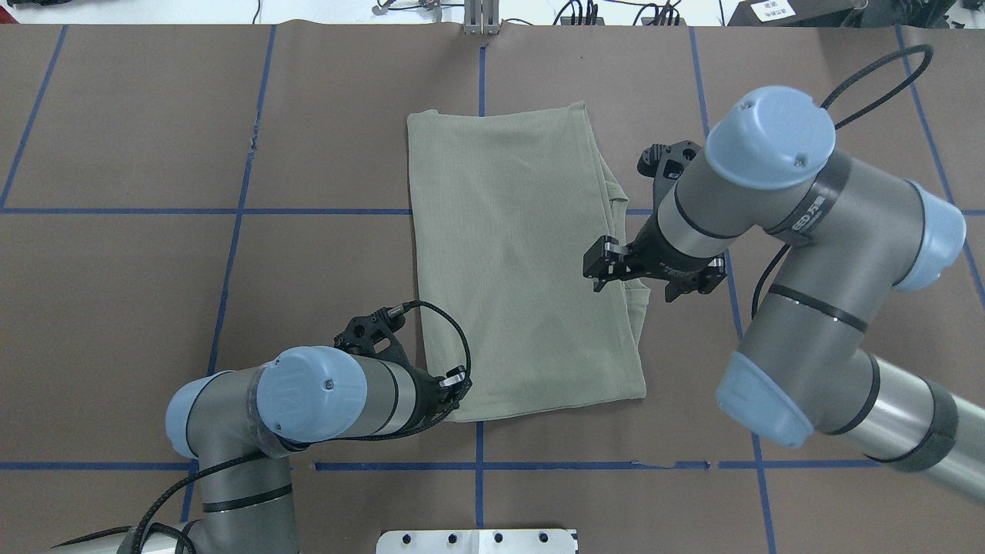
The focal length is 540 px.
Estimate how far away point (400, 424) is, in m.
0.541
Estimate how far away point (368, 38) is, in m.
1.026
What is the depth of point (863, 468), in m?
0.763
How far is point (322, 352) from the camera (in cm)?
44.2
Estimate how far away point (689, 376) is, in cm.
80.3
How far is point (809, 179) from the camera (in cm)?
39.0
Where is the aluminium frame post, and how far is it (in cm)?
(481, 17), 99.1 cm
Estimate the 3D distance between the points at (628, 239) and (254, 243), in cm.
60.9
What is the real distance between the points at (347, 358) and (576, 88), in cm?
72.6
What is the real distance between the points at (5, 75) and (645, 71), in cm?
117.3
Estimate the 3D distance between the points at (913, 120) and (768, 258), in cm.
41.8
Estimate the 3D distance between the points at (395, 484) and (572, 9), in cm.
99.9
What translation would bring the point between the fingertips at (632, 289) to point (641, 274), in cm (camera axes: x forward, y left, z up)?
-8.6, 1.3, 1.9
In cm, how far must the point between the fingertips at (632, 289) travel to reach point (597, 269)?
9.3
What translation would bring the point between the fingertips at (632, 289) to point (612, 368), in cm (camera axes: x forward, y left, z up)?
11.3, 0.2, -11.8
